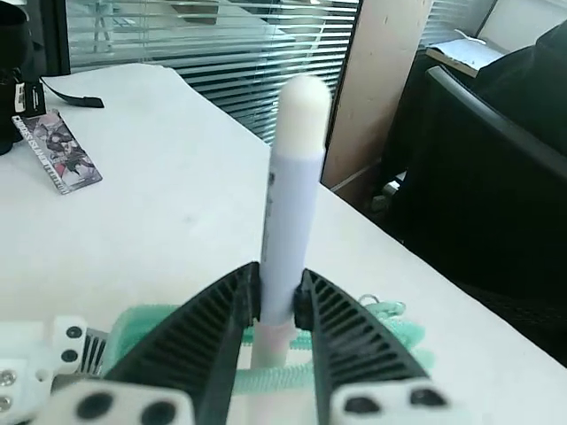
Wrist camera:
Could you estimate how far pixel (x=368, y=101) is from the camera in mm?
Its depth is about 1207 millimetres.
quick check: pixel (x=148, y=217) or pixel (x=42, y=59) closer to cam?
It's pixel (x=148, y=217).
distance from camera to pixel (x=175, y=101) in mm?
I'd estimate 615 millimetres.
